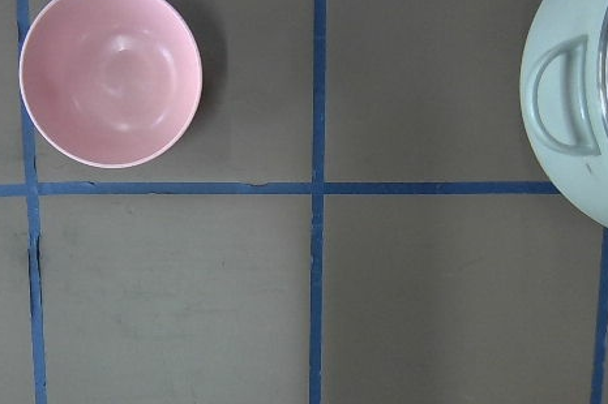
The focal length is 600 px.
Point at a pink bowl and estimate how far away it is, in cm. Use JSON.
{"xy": [110, 67], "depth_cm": 48.3}
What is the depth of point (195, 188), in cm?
50.2
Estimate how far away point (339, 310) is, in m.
0.511
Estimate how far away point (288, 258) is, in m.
0.507
